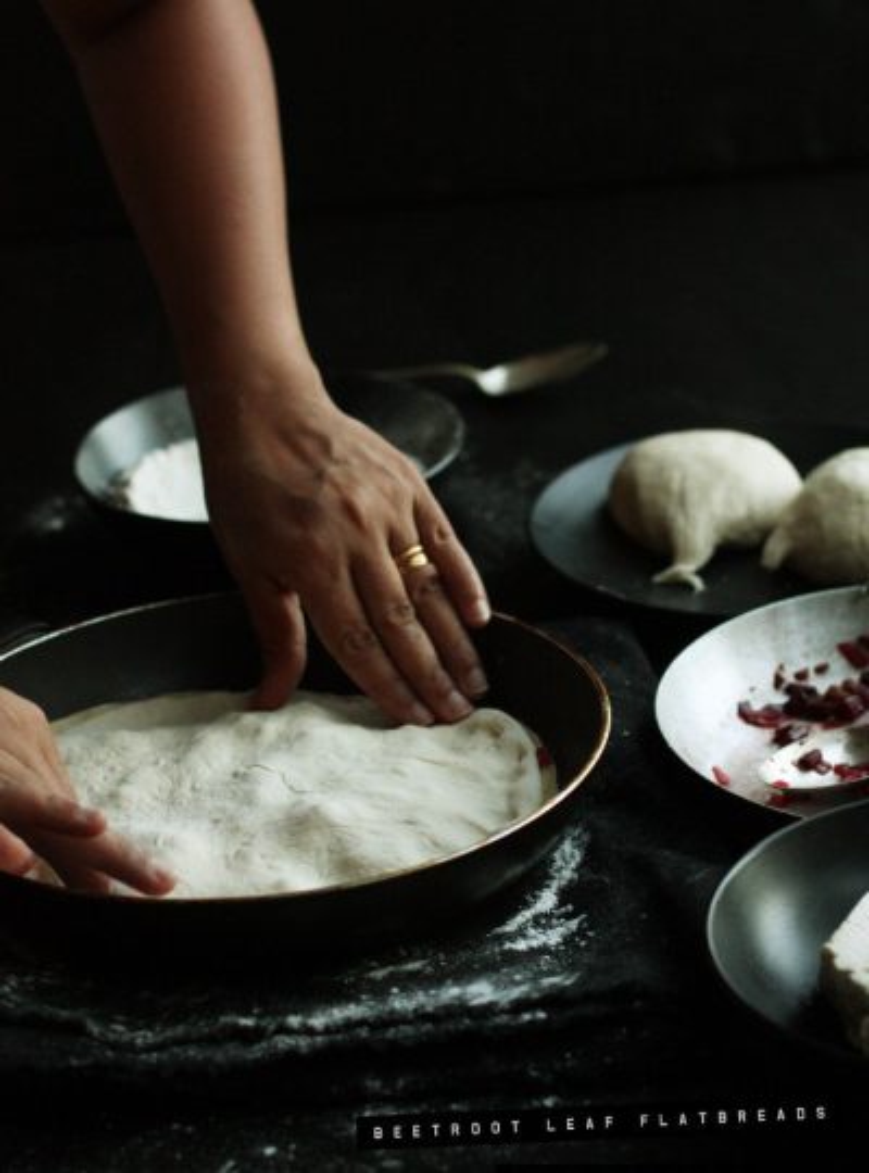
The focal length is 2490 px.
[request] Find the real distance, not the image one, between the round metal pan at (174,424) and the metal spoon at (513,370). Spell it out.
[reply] twenty-one centimetres
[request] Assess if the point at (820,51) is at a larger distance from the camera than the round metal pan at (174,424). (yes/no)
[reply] yes
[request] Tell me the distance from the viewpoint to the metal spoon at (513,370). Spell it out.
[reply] one hundred thirty-eight centimetres
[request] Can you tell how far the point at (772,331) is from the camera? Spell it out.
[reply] one hundred forty-one centimetres
